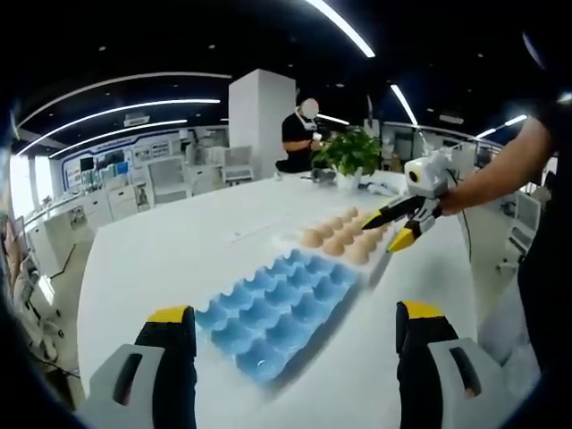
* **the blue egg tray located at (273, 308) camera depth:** 0.23 m.
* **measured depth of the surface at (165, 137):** 5.73 m.
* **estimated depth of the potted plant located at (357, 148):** 0.86 m.
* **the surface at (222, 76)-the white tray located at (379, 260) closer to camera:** The white tray located at (379, 260).
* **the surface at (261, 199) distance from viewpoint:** 0.80 m.
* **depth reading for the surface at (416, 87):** 2.96 m.
